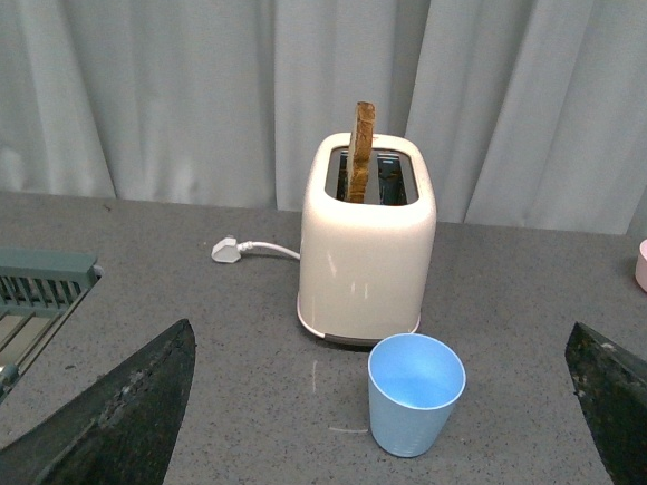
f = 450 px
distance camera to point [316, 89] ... 24.9 in
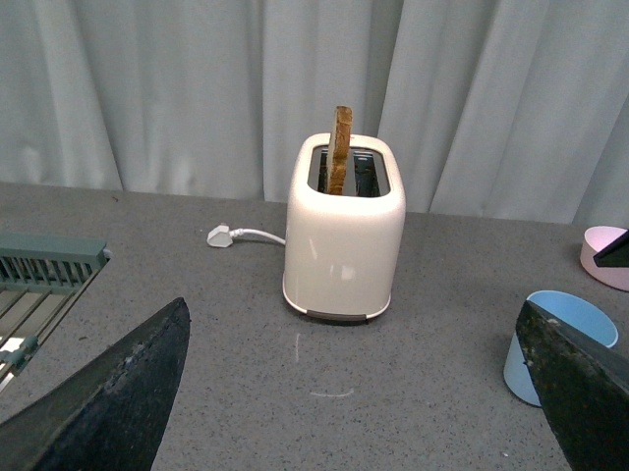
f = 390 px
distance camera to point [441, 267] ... 23.3 in
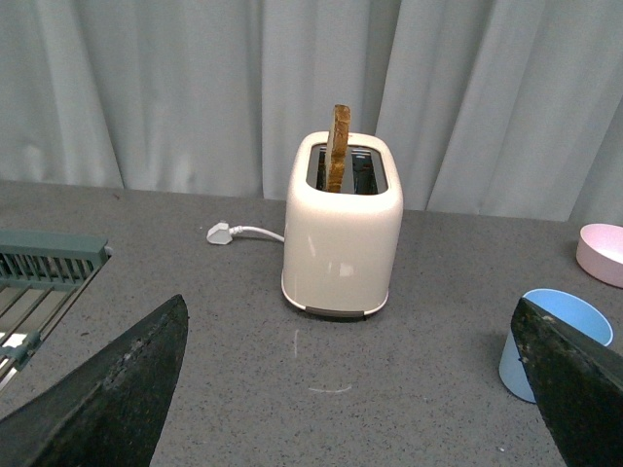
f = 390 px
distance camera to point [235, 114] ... 26.0 in
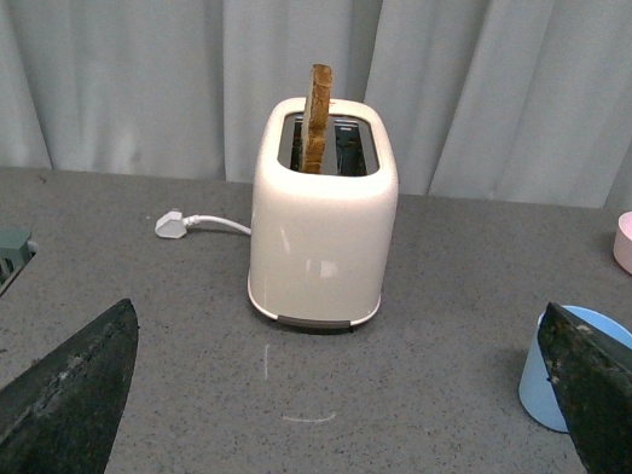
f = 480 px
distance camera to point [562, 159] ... 27.5 in
